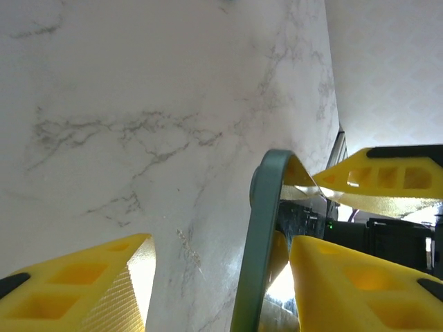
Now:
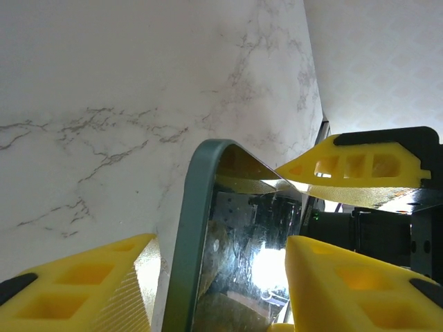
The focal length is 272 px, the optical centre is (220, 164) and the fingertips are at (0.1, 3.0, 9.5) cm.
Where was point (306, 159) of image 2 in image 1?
[339, 169]
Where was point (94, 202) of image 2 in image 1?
[144, 196]
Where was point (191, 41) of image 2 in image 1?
[228, 52]
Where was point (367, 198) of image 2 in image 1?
[396, 207]
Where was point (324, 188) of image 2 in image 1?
[356, 196]
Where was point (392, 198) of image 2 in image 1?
[420, 208]
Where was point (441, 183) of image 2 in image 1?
out of view
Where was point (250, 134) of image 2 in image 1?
[274, 141]
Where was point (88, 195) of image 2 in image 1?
[140, 190]
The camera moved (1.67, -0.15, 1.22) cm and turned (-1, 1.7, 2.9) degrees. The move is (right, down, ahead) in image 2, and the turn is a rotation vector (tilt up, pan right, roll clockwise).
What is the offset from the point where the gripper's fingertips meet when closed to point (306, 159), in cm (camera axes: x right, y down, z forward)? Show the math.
In image 1: (339, 169)
Lens distortion: small
Without the rotation = (339, 169) rotated by (1, -1.7, -2.9) degrees = (329, 158)
Shift in x = 329 − 306 = 23 px
Pixels from centre = 329 − 220 = 109 px
Depth = (focal length × move right − pixels from centre × move ahead) / shift = (272 × 1.67 − 109 × 1.22) / 23 = (454.24 − 132.98) / 23 = 321.26 / 23 = 14.0 cm
Right of the camera = (x − centre x) × depth / focal length = (306 − 220) × 14.0 / 272 = 4.4 cm
Down from the camera = (y − centre y) × depth / focal length = (159 − 164) × 14.0 / 272 = -0.3 cm
Offset = (right, down, depth) − fingertips = (4.4, -0.3, 14.0) − (0.1, 3.0, 9.5) = (4.3, -3.3, 4.5) cm
Between the fingers? no
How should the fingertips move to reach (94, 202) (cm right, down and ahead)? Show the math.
In image 1: (144, 196)
Lens distortion: small
Without the rotation = (144, 196) rotated by (1, -1.7, -2.9) degrees = (137, 195)
Shift in x = 137 − 94 = 43 px
Pixels from centre = 137 − 220 = -83 px
Depth = (focal length × move right − pixels from centre × move ahead) / shift = (272 × 1.67 − (-83) × 1.22) / 43 = (454.24 − (-101.26)) / 43 = 555.5 / 43 = 12.9 cm
Right of the camera = (x − centre x) × depth / focal length = (94 − 220) × 12.9 / 272 = -6.0 cm
Down from the camera = (y − centre y) × depth / focal length = (202 − 164) × 12.9 / 272 = 1.8 cm
Offset = (right, down, depth) − fingertips = (-6.0, 1.8, 12.9) − (0.1, 3.0, 9.5) = (-6.1, -1.2, 3.4) cm
Between the fingers? no
